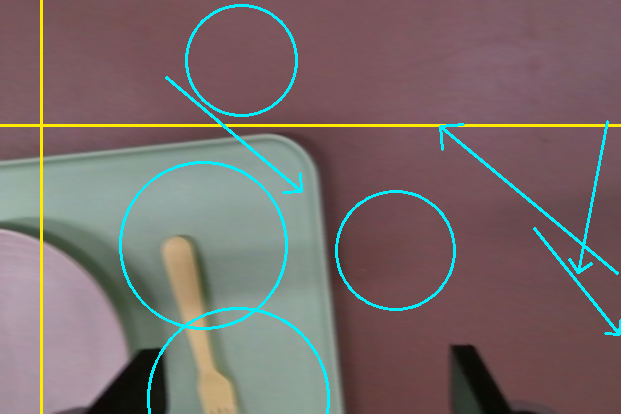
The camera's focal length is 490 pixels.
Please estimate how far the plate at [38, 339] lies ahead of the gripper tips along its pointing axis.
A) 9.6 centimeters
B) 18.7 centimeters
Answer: B)
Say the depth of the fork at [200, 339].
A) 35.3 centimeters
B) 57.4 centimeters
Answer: A)
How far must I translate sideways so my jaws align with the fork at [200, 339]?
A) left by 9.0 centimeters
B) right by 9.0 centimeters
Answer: A)
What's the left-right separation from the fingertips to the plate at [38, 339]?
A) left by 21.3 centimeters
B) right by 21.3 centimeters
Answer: A)
